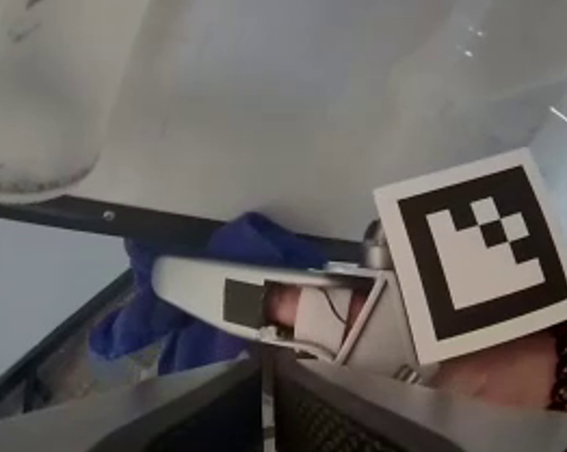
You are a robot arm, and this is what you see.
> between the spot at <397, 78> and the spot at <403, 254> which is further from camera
Probably the spot at <397, 78>.
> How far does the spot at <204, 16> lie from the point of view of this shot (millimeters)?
It's about 115 millimeters away.
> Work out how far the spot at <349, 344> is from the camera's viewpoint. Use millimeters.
It's roughly 117 millimeters from the lens.
